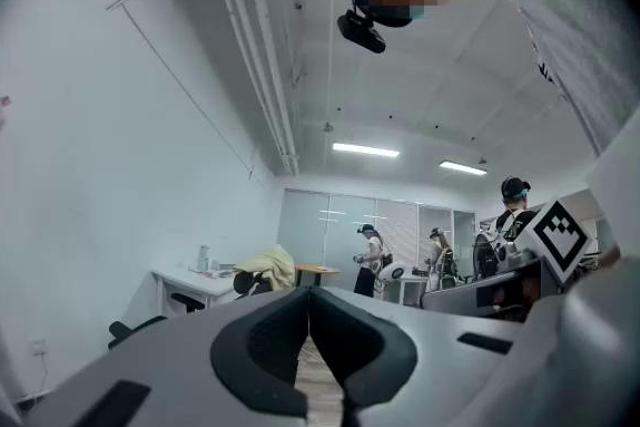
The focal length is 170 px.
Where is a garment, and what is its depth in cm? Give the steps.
Location: (275, 262)
Edges: (263, 277), (280, 246)
Size in pixels = √((280 - 263)² + (277 - 246)²) = 35 px
Physical size ≈ 14.8 cm
Distance = focal length · physical size / size in pixels = 170 · 14.8 / 35 = 71.9 cm
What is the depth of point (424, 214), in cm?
362.4
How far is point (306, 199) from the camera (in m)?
3.857
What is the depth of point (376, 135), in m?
3.254
